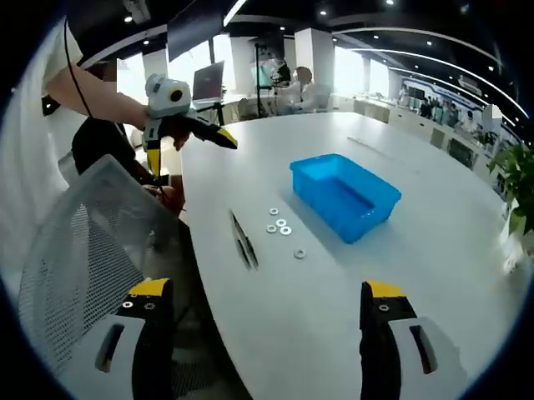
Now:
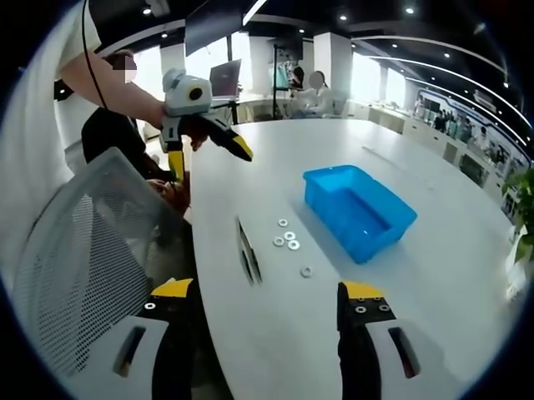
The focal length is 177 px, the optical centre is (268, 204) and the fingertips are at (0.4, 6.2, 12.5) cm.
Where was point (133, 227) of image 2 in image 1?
[130, 233]
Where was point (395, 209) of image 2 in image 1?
[379, 191]
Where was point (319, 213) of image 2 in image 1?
[307, 200]
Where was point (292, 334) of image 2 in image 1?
[292, 315]
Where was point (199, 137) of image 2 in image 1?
[182, 137]
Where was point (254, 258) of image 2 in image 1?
[250, 245]
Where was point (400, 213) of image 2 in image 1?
[385, 194]
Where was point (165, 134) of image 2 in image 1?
[146, 135]
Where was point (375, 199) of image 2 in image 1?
[361, 184]
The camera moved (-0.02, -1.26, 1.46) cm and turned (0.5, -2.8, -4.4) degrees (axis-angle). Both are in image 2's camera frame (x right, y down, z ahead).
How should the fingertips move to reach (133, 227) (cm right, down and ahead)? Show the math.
Same point in image 1: (130, 233)
Lens distortion: too large to triangulate
Depth by eye: about 22.3 cm
Right of the camera: about -21.6 cm
Down from the camera: about 3.7 cm
From the fingertips = (right, down, depth) - fingertips = (-21.6, 3.7, 22.3) - (0.4, 6.2, 12.5) = (-22.0, -2.5, 9.8) cm
Between the fingers? no
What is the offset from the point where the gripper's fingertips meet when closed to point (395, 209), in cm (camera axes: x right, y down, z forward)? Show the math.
Same point in image 1: (379, 191)
Lens distortion: too large to triangulate
Depth by eye: about 22.4 cm
Right of the camera: about 19.8 cm
Down from the camera: about 0.8 cm
From the fingertips = (right, down, depth) - fingertips = (19.8, 0.8, 22.4) - (0.4, 6.2, 12.5) = (19.4, -5.4, 9.9) cm
Between the fingers? no
